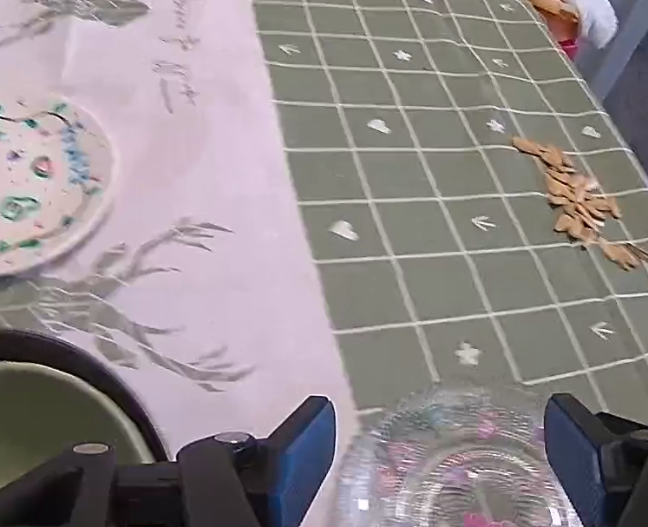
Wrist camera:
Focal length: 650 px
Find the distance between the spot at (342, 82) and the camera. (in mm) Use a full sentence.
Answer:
The photo places the spot at (342, 82) at a depth of 480 mm.
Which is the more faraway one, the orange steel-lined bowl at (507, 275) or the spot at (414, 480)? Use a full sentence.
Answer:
I can't answer that: there isn't an orange steel-lined bowl in the photo.
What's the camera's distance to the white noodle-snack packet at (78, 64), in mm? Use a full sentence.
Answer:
I don't see the white noodle-snack packet anywhere in the frame.
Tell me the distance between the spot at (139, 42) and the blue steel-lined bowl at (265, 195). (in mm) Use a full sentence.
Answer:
I can't answer that: there isn't a blue steel-lined bowl in the photo.
